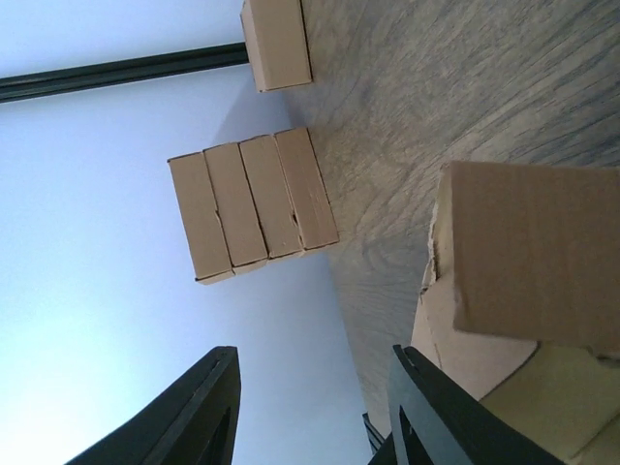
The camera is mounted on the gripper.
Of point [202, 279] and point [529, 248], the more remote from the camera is point [202, 279].
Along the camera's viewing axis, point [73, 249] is 66cm out.
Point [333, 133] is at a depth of 46cm.
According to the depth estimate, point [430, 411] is 7cm from the camera.
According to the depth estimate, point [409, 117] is 28cm from the camera.
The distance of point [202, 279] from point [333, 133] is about 26cm.
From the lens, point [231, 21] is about 66cm away.
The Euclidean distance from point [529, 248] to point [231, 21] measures 70cm.
